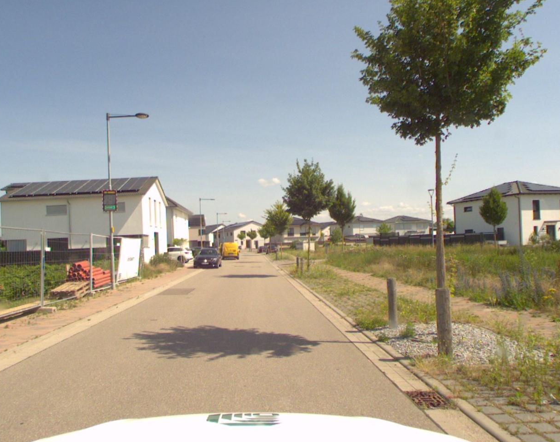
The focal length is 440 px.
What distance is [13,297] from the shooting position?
24.5m

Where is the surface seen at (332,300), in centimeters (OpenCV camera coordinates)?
(134, 211, 1191)

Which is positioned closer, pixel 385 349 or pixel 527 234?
pixel 385 349

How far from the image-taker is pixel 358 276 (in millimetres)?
19409

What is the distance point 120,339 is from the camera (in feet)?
23.6

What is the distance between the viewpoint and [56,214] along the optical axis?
32.3 meters

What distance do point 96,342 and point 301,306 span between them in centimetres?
540

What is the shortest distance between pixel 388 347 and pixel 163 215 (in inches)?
1440

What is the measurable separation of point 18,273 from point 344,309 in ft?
80.6

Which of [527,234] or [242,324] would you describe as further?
[527,234]

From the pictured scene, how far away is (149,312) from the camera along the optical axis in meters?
10.1

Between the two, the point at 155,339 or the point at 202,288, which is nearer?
the point at 155,339

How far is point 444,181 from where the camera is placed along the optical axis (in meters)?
7.02

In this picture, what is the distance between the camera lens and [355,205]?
35848 millimetres

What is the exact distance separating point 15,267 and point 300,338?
28.2 metres

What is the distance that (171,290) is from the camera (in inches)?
604

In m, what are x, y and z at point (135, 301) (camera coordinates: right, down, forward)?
(-4.19, 2.29, 12.31)

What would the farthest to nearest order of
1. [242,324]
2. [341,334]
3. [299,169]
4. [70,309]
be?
[299,169], [70,309], [242,324], [341,334]

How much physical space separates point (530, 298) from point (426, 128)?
4.54 m

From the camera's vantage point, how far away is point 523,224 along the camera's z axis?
53792 mm

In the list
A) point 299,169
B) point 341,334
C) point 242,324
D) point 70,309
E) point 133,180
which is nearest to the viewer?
point 341,334

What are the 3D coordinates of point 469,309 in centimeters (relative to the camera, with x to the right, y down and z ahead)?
(379, 180, 940)

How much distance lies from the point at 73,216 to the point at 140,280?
52.8ft
